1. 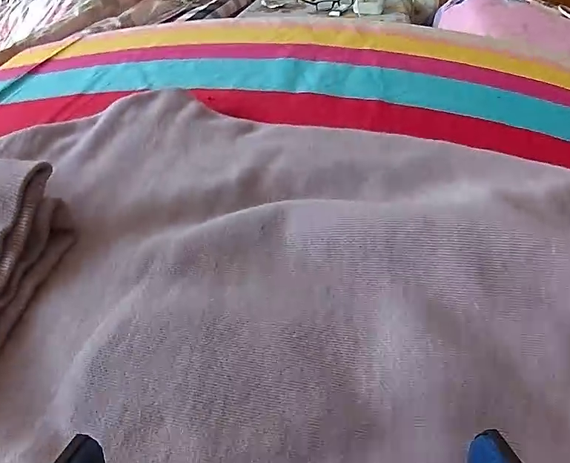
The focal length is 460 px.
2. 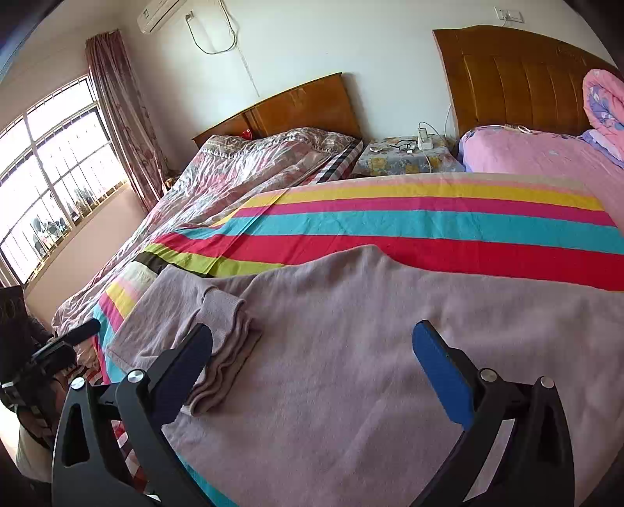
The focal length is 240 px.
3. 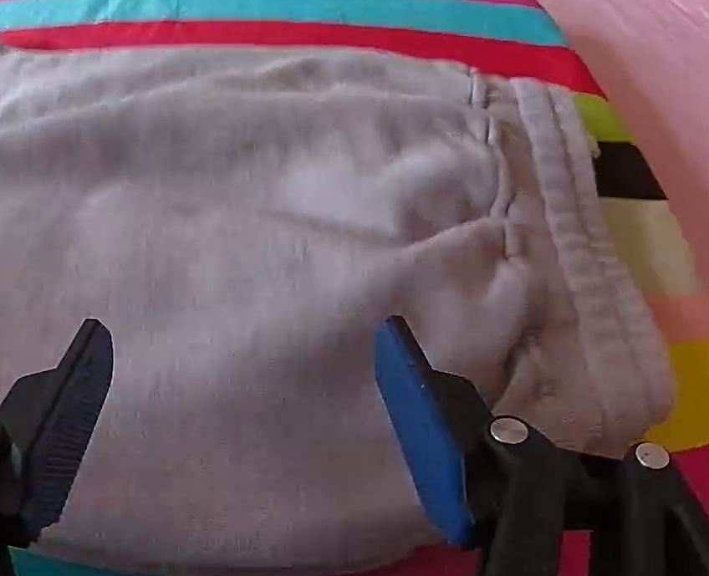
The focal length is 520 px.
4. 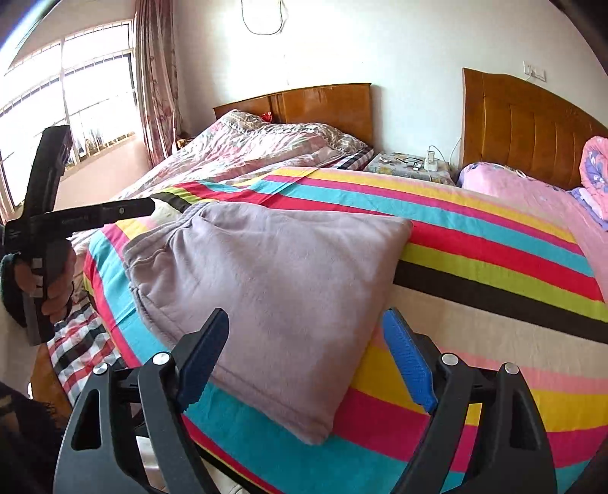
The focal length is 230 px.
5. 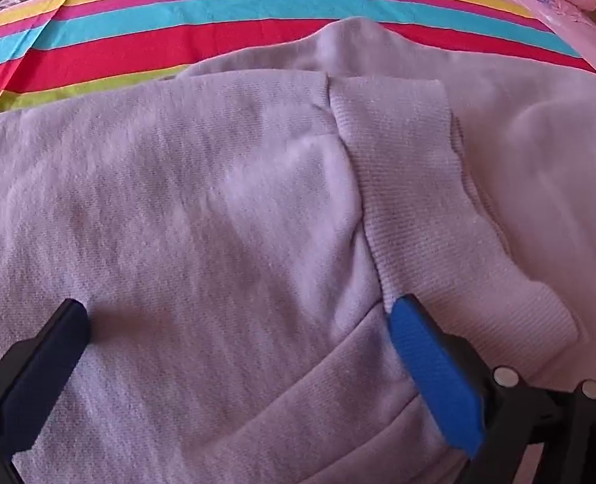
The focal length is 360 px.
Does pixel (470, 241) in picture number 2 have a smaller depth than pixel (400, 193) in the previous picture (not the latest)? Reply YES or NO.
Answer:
YES
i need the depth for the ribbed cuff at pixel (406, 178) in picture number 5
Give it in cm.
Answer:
13 centimetres
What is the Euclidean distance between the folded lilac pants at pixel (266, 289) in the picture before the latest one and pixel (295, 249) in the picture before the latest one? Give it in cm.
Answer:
6 centimetres
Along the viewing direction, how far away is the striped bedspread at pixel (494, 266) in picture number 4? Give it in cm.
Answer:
24 centimetres
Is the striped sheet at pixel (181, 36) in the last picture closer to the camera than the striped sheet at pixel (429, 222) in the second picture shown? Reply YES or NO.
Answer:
YES
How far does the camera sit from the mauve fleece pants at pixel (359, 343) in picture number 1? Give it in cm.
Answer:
15 centimetres
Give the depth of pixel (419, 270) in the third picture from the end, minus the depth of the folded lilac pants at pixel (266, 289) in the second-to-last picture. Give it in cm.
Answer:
-4 centimetres
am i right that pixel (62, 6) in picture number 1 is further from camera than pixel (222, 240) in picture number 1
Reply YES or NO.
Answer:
YES
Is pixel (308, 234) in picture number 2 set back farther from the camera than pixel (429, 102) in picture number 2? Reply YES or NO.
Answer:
NO
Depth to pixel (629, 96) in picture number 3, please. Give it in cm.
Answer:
48 centimetres
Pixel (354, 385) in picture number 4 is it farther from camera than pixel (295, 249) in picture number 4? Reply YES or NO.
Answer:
NO
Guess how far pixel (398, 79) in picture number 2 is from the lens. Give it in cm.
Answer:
104 centimetres
